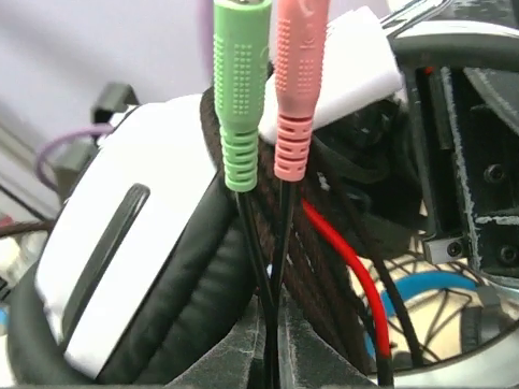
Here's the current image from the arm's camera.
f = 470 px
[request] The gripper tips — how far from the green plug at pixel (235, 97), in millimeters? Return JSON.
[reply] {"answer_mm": 79}
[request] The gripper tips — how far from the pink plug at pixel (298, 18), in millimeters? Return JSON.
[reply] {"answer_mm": 91}
